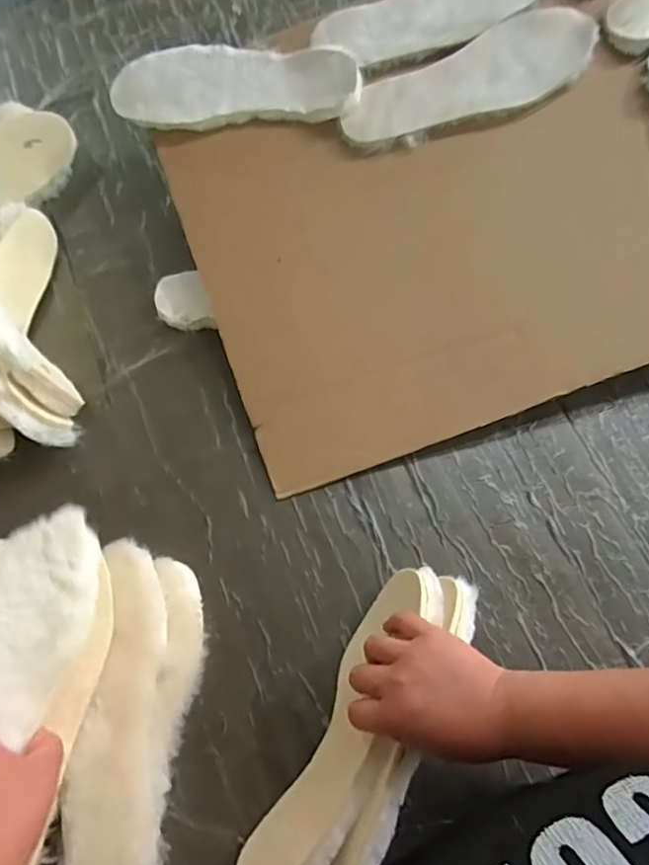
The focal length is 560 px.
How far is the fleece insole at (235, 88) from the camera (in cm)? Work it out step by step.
Edge pixels: (110, 88), (360, 88)
Real span ≈ 27.3 cm
Apparent span = 360 − 110 = 250 px
Distance from the camera = focal length × real span / apparent span = 560 × 27.3 / 250 = 61.2 cm
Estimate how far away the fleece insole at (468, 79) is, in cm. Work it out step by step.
Edge pixels: (348, 143), (598, 25)
Real span ≈ 29.2 cm
Apparent span = √((598 − 348)² + (143 − 25)²) = 276 px
Distance from the camera = focal length × real span / apparent span = 560 × 29.2 / 276 = 59.2 cm
